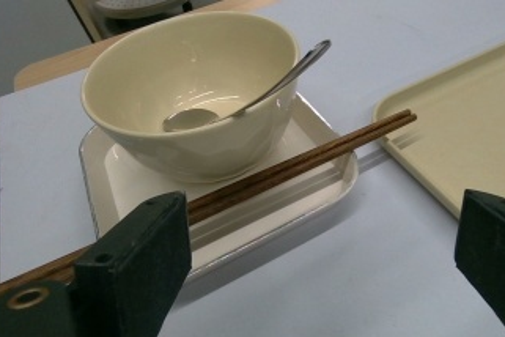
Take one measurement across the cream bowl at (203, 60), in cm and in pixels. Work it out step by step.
True size ≈ 11.2 cm
Edge pixels: (82, 97), (293, 97)
Size in pixels = 293 - 82 = 211 px
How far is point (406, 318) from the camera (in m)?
0.16
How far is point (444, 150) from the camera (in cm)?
22.0
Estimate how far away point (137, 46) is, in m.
0.22
